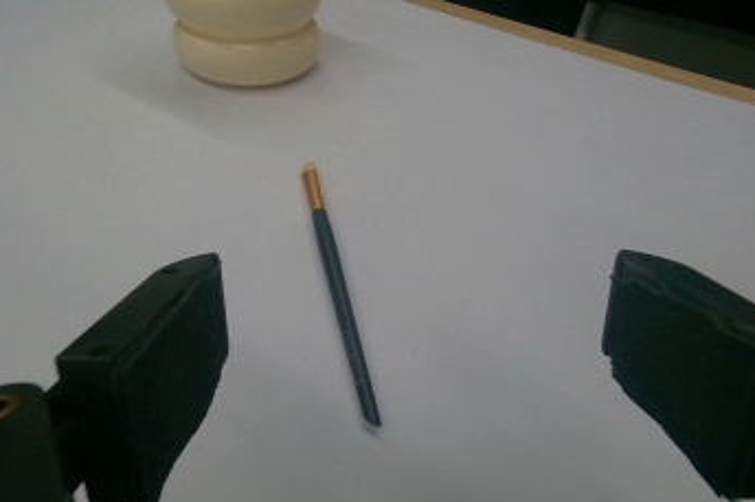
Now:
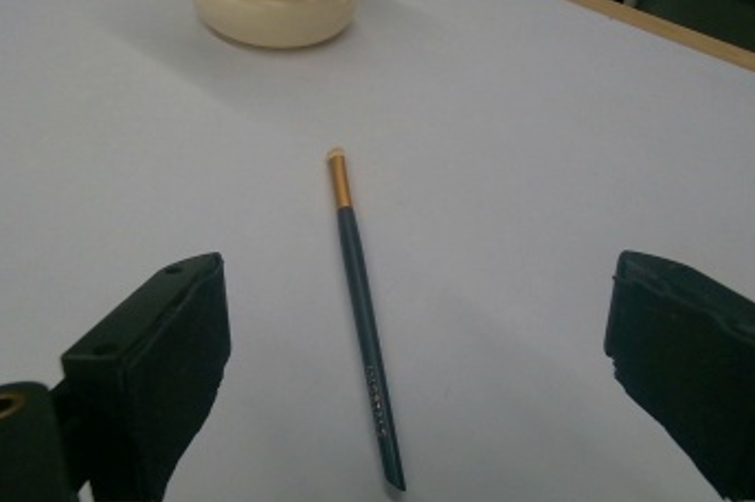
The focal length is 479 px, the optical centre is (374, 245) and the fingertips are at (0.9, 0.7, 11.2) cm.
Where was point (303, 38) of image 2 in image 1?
[275, 76]
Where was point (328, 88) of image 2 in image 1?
[299, 116]
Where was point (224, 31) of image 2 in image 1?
[204, 75]
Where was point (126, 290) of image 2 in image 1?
[121, 291]
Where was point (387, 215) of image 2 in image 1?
[358, 219]
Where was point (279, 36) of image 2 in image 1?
[253, 75]
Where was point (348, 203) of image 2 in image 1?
[322, 210]
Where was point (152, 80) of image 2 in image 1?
[141, 118]
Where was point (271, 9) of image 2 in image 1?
[244, 53]
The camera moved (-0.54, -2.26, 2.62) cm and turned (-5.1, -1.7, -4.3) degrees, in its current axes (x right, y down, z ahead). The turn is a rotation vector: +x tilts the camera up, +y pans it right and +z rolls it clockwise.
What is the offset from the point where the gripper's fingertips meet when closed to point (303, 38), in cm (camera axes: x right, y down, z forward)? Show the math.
Same point in image 1: (275, 76)
Lens distortion: small
With the camera's turn undone = (275, 76) rotated by (5.1, 1.7, 4.3) degrees = (301, 21)
Parallax in y = 21 - 38 = -17 px
Pixels from centre = 21 - 245 = -224 px
Depth = (focal length * move down - pixels from centre * move ahead) / parallax = (479 * (-2.26) - (-224) * 2.62) / (-17) = (-1082.54 - (-586.88)) / (-17) = -495.66 / (-17) = 29.2 cm
Right of the camera = (x - centre x) * depth / focal length = (303 - 374) * 29.2 / 479 = -4.3 cm
Down from the camera = (y - centre y) * depth / focal length = (38 - 245) * 29.2 / 479 = -12.6 cm
From the fingertips = (right, down, depth) - fingertips = (-4.3, -12.6, 29.2) - (0.9, 0.7, 11.2) = (-5.2, -13.3, 18.0) cm
Between the fingers? no
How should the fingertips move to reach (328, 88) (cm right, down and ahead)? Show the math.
Same point in image 1: (299, 116)
Lens distortion: small
With the camera's turn undone = (299, 116) rotated by (5.1, 1.7, 4.3) degrees = (323, 65)
Parallax in y = 65 - 88 = -23 px
Pixels from centre = 65 - 245 = -180 px
Depth = (focal length * move down - pixels from centre * move ahead) / parallax = (479 * (-2.26) - (-180) * 2.62) / (-23) = (-1082.54 - (-471.6)) / (-23) = -610.94 / (-23) = 26.6 cm
Right of the camera = (x - centre x) * depth / focal length = (328 - 374) * 26.6 / 479 = -2.6 cm
Down from the camera = (y - centre y) * depth / focal length = (88 - 245) * 26.6 / 479 = -8.7 cm
From the fingertips = (right, down, depth) - fingertips = (-2.6, -8.7, 26.6) - (0.9, 0.7, 11.2) = (-3.5, -9.4, 15.4) cm
Between the fingers? no
